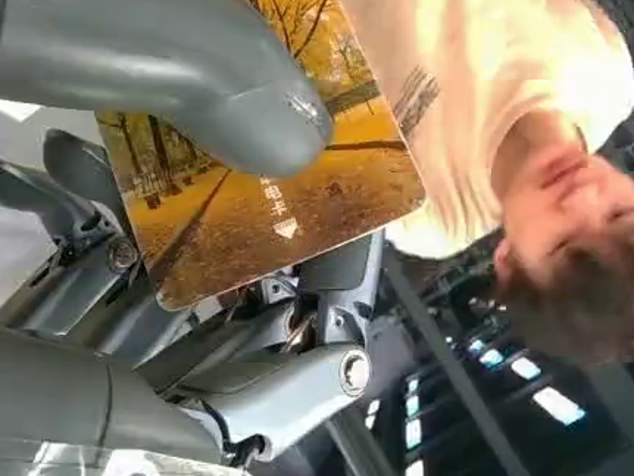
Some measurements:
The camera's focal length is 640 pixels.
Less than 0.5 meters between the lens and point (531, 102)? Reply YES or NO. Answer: NO
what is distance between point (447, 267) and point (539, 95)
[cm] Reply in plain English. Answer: A string stretched from point (447, 267) to point (539, 95) would measure 283.9 centimeters.
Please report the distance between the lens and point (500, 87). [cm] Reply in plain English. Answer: The camera is separated from point (500, 87) by 84.8 centimeters.
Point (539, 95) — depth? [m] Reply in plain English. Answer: Point (539, 95) is at a depth of 0.841 meters.
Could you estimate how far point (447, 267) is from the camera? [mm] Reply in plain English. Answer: Along the camera's viewing axis, point (447, 267) is 3623 millimeters out.
